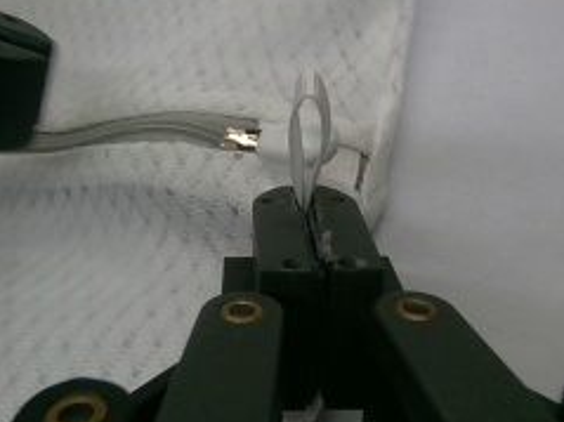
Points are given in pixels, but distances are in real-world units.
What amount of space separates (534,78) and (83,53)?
142 millimetres

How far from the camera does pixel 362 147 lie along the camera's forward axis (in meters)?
0.129

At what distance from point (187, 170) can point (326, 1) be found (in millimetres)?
73

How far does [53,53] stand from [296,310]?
8.2 cm

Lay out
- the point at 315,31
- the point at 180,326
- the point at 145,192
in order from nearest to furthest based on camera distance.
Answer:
the point at 180,326, the point at 145,192, the point at 315,31

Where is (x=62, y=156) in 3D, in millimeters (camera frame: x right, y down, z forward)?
(-62, -15, 143)

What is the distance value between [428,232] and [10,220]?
0.111 metres

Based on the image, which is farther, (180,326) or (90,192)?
(90,192)

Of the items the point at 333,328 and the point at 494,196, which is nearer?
the point at 333,328

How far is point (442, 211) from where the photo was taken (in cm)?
12.6

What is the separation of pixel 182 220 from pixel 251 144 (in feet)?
0.087

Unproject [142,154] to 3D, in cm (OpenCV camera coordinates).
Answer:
(-3.8, -1.5, 13.8)

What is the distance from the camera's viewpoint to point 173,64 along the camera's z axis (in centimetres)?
16.3

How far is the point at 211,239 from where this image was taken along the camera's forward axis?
0.395 feet

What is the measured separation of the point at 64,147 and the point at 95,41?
5.1 centimetres

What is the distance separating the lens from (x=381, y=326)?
0.069 m

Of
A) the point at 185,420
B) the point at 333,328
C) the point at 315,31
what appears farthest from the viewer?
the point at 315,31

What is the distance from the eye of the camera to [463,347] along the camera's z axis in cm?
6.4

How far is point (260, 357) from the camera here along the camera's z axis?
0.063 meters

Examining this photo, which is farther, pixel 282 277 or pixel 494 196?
pixel 494 196

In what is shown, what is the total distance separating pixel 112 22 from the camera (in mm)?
176

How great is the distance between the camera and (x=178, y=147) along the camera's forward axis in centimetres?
13.8

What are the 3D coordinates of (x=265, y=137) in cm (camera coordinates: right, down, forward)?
(-0.4, -1.9, 13.2)
